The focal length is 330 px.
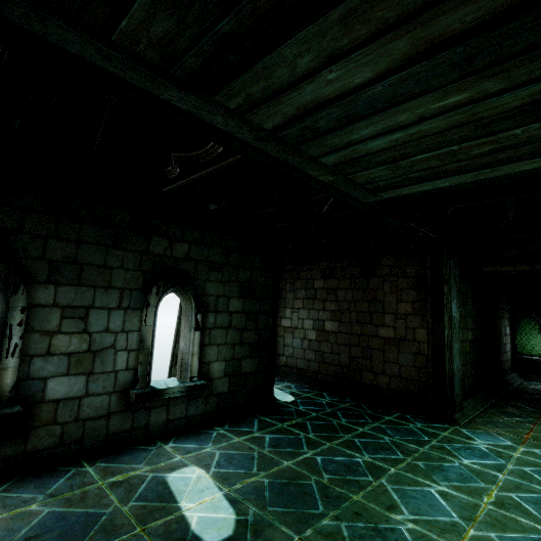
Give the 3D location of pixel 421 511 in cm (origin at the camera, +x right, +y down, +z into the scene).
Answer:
(196, 313, 441)

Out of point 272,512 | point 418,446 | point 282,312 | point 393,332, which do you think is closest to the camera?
point 272,512

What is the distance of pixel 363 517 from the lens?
13.8 feet

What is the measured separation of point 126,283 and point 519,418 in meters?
10.1

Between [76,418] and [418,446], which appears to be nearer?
[76,418]

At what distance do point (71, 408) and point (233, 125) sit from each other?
4.97m

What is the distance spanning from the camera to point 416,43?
2.21m

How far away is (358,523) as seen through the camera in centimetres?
410

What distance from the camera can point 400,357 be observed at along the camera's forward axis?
30.8 feet

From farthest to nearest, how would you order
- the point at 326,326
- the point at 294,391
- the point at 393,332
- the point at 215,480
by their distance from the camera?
the point at 326,326, the point at 294,391, the point at 393,332, the point at 215,480

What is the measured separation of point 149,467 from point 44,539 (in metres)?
1.70

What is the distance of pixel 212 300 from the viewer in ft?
23.7

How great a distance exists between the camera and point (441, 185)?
15.3 ft

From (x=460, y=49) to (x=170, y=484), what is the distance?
19.1ft

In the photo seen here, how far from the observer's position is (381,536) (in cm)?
389

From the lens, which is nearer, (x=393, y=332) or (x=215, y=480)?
(x=215, y=480)

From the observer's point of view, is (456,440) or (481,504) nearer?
(481,504)

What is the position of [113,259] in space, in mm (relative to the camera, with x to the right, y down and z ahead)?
(-2795, -204, 5725)

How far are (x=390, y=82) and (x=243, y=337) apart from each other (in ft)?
20.6

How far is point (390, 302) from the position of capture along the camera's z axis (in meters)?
9.73

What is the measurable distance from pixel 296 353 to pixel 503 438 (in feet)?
20.5

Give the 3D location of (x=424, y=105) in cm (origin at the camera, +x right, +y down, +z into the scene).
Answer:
(136, -146, 288)

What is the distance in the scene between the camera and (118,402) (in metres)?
5.72
